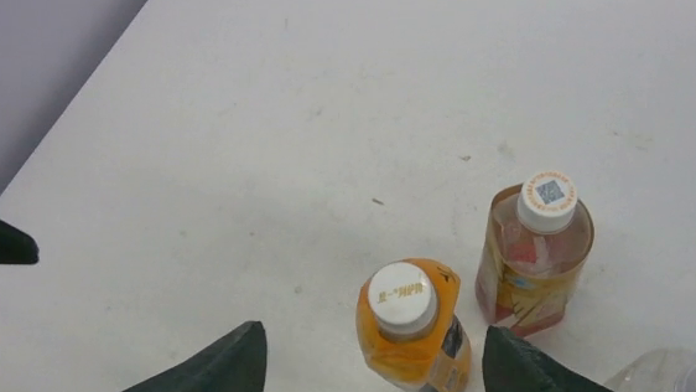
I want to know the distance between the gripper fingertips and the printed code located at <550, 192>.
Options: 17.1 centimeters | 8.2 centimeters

17.1 centimeters

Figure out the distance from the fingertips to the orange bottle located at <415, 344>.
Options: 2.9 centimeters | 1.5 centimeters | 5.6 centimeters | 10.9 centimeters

10.9 centimeters

